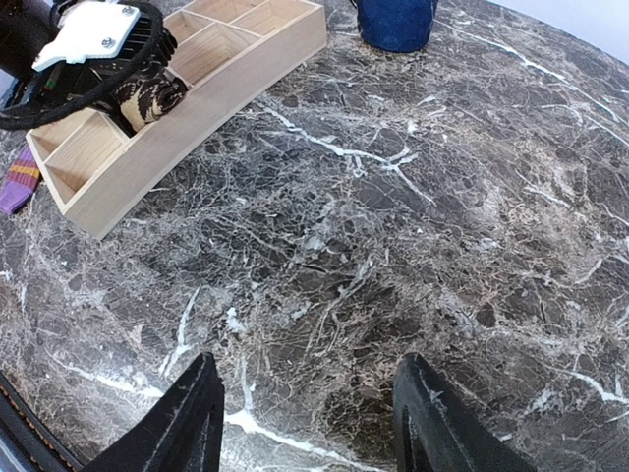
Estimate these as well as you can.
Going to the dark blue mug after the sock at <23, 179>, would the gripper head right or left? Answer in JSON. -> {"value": "right"}
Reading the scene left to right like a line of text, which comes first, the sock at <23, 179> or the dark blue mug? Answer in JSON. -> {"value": "the sock"}
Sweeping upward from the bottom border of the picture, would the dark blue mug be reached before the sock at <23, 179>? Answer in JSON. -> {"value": "no"}
